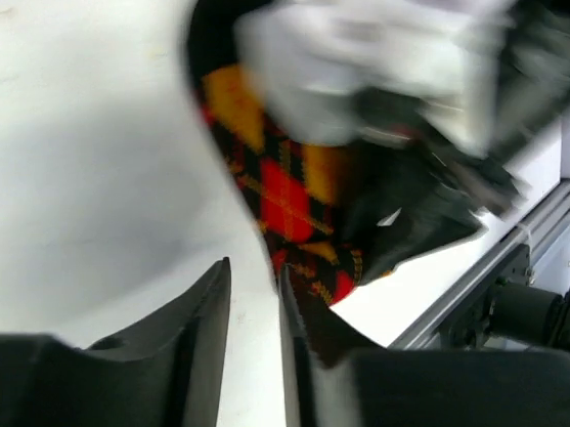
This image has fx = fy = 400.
Tell me how far it is between the surface at (561, 65) and the surface at (359, 213). (Unit: cm)
About 11.0 centimetres.

I want to know how far the surface at (48, 286) is from the surface at (292, 114). (Unit: cm)
About 12.9 centimetres.

What's the depth to the surface at (251, 134), in cm?
About 21.1 centimetres.

Need the closer of the surface at (48, 286) and the surface at (434, 249) to the camera.
The surface at (48, 286).

Guess how far the surface at (304, 127) is from the lens. (Unit: cm)
About 11.9 centimetres.

